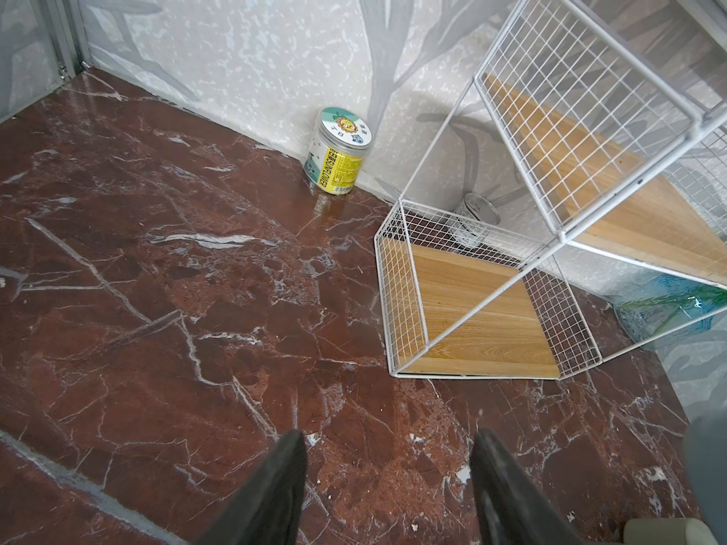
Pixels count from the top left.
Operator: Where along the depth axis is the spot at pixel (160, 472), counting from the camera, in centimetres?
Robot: 24.5 centimetres
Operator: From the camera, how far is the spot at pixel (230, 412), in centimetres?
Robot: 28.1 centimetres
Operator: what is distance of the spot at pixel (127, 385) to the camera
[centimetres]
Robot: 26.5 centimetres
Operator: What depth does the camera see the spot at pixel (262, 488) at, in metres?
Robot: 0.072 metres
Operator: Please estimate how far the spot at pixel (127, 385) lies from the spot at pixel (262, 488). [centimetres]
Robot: 25.9 centimetres
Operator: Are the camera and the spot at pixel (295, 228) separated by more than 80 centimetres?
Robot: no
